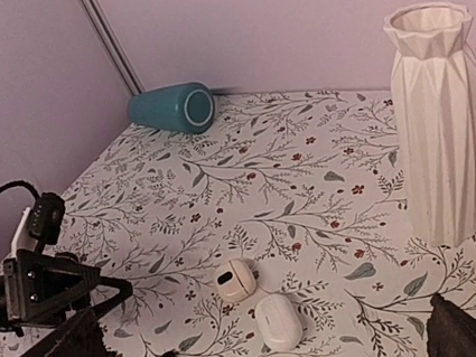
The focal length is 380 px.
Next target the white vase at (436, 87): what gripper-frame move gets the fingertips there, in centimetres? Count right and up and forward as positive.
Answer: 12.8, 1.0, 18.5
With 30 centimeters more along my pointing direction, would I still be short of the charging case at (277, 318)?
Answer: No
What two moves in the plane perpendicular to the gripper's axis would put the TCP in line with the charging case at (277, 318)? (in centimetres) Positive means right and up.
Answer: 1.6, -21.9
